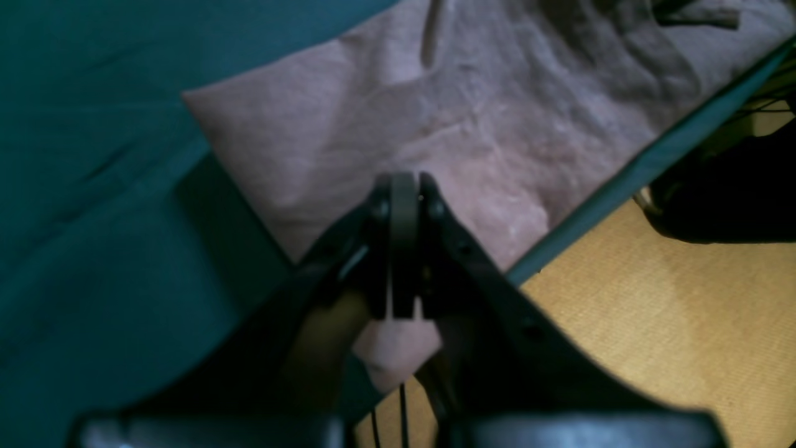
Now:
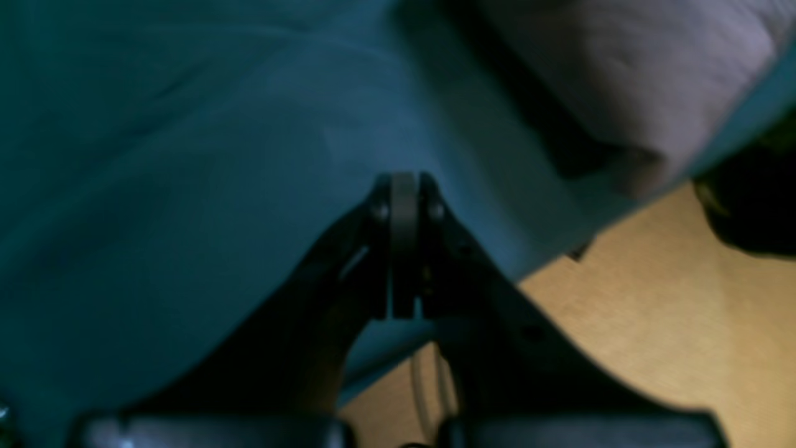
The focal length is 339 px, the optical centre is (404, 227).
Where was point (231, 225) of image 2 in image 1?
[169, 303]
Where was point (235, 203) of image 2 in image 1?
[171, 279]
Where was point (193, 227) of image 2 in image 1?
[127, 309]
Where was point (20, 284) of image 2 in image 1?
out of view
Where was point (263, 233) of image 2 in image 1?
[204, 306]
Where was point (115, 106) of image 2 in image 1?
[31, 191]
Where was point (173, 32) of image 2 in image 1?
[91, 110]
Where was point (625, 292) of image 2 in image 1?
[585, 295]
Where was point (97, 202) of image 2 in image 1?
[16, 294]
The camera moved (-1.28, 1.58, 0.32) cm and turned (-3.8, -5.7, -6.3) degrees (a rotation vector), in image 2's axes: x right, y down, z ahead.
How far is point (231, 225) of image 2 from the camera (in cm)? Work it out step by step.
In image 1: (169, 303)
Lens distortion: small
Without the rotation = (169, 303) rotated by (3.8, 5.7, 6.3) degrees = (213, 253)
Parallax in y = 253 − 225 = 28 px
Pixels from centre = 253 − 227 = 26 px
Depth = (focal length × move down − pixels from centre × move ahead) ÷ parallax = (339 × 1.58 − 26 × 0.32) ÷ 28 = (535.62 − 8.32) ÷ 28 = 527.3 ÷ 28 = 18.8 cm
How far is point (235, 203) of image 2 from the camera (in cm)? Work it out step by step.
In image 1: (171, 279)
Lens distortion: small
Without the rotation = (171, 279) rotated by (3.8, 5.7, 6.3) degrees = (216, 231)
Parallax in y = 231 − 203 = 28 px
Pixels from centre = 231 − 227 = 4 px
Depth = (focal length × move down − pixels from centre × move ahead) ÷ parallax = (339 × 1.58 − 4 × 0.32) ÷ 28 = (535.62 − 1.28) ÷ 28 = 534.34 ÷ 28 = 19.1 cm
